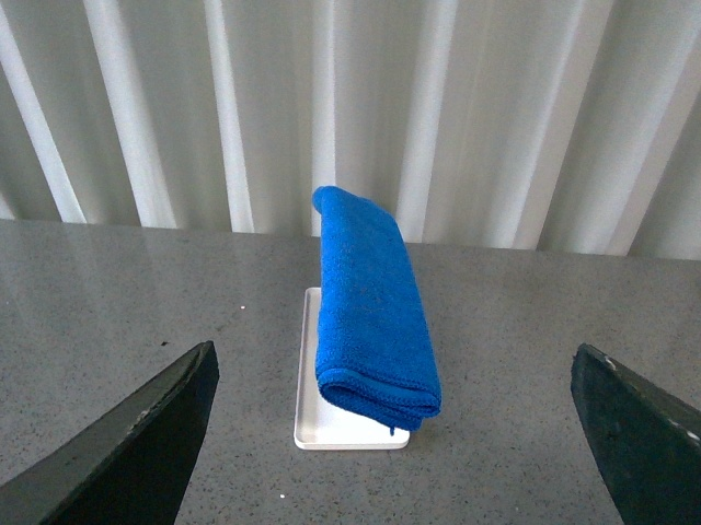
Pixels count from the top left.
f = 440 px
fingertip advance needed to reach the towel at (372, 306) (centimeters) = 22.3
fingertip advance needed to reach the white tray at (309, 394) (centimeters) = 24.6
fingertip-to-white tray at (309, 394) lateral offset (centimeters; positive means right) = -5.0
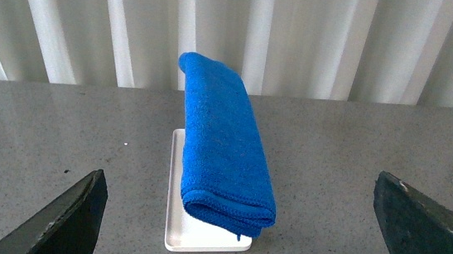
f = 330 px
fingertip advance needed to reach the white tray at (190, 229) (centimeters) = 21.3
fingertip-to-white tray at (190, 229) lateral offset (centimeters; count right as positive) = -3.0
